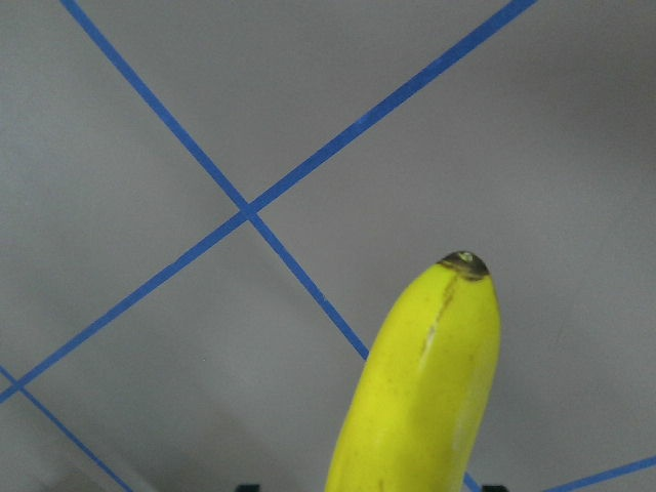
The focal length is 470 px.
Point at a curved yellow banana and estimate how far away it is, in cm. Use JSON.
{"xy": [408, 433], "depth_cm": 14.1}
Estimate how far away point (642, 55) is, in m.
0.30
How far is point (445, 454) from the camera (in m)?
0.14
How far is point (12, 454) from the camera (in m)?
0.62
